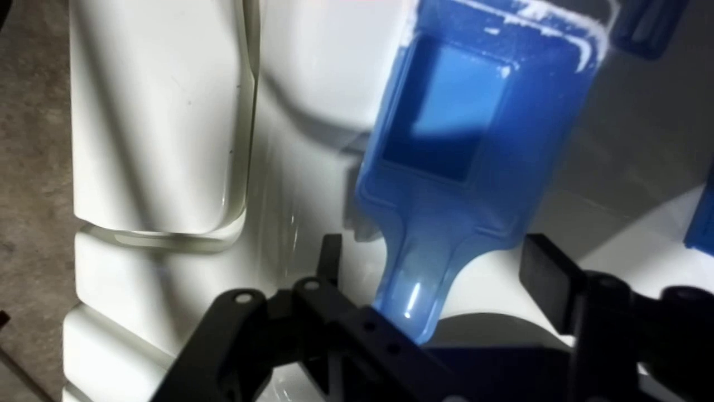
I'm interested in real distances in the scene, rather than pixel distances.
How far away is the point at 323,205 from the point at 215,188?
0.190 feet

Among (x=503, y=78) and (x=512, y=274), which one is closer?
(x=503, y=78)

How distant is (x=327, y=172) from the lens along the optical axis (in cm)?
18.5

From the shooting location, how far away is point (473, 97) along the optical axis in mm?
165

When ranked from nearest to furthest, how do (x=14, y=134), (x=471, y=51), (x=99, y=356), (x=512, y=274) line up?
(x=471, y=51), (x=512, y=274), (x=99, y=356), (x=14, y=134)

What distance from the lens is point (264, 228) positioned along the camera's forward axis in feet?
0.655

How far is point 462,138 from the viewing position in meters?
0.171

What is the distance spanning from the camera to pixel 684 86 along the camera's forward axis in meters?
0.172

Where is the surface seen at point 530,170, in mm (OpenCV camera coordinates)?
(58, -11, 139)

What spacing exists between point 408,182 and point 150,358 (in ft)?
0.671

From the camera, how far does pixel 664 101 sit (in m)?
0.174

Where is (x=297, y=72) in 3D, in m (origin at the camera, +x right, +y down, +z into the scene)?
(-0.027, -0.056, 0.175)

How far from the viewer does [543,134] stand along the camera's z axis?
13.8cm

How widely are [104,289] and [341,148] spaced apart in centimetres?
19.4

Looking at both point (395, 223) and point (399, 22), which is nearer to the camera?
point (395, 223)

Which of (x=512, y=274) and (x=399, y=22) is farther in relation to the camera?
(x=512, y=274)

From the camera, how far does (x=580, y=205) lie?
18.9cm

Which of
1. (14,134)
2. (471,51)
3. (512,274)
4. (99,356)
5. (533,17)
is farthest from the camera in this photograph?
(14,134)

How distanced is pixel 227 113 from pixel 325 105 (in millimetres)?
49

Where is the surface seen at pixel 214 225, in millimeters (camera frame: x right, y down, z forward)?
(-74, 11, 209)

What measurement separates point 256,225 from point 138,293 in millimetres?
105

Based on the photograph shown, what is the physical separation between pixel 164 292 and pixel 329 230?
0.378 feet

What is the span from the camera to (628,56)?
171mm
